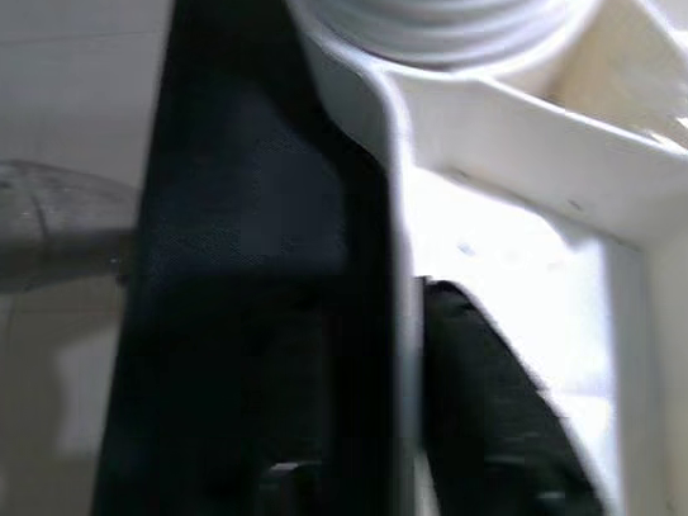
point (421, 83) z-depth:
11.0 centimeters
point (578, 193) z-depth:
13.7 centimeters
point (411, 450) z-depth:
7.9 centimeters
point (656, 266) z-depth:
14.1 centimeters
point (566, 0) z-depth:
10.7 centimeters
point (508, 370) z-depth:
7.0 centimeters
